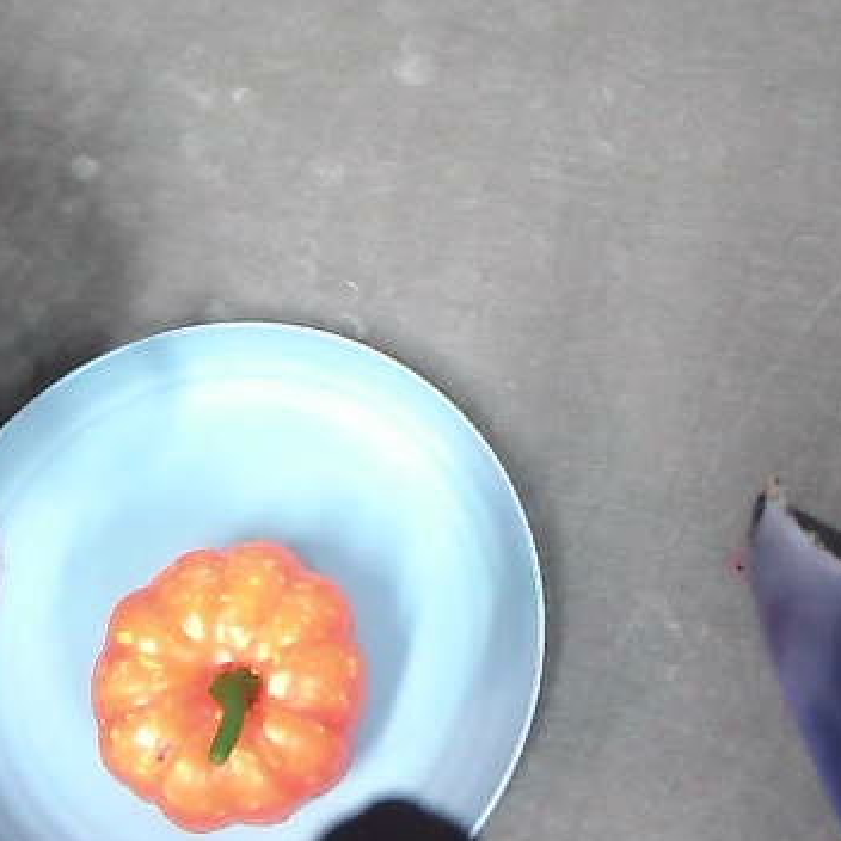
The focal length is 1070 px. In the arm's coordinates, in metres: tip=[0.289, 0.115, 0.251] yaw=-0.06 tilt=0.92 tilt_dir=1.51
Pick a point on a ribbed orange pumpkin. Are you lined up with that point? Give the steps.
Ribbed orange pumpkin: pixel (232, 684)
Spot straight below the gripper: (360, 791)
Offset right in the image: about -0.035 m
Offset up in the image: about 0.019 m
Image right, in the arm's axes = (cos(yaw), sin(yaw)) = (cos(-0.06), sin(-0.06)) = (0.998, -0.060)
Image up, in the arm's axes = (-sin(yaw), cos(yaw)) = (0.060, 0.998)
Move = offset right * image right + offset up * image up = -0.035 * (0.998, -0.060) + 0.019 * (0.060, 0.998) = (-0.034, 0.021) m
Target = tip + move = (0.289, 0.115) + (-0.034, 0.021) = (0.255, 0.136) m
Length of the move = sqrt((-0.034)^2 + 0.021^2) = 0.040 m
Lined up (within 0.02 m)? 0.040 >= 0.02, so no
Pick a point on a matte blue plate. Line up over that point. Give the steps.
Matte blue plate: pixel (383, 464)
Spot straight below the gripper: (360, 791)
Offset right in the image: about 0.007 m
Offset up in the image: about 0.105 m
Image right, in the arm's axes = (cos(yaw), sin(yaw)) = (cos(-0.06), sin(-0.06)) = (0.998, -0.060)
Image up, in the arm's axes = (-sin(yaw), cos(yaw)) = (0.060, 0.998)
Move = offset right * image right + offset up * image up = 0.007 * (0.998, -0.060) + 0.105 * (0.060, 0.998) = (0.013, 0.104) m
Target = tip + move = (0.289, 0.115) + (0.013, 0.104) = (0.302, 0.219) m
Length of the move = sqrt(0.013^2 + 0.104^2) = 0.105 m
Already lined up (within 0.02 m)? 0.105 >= 0.02, so no
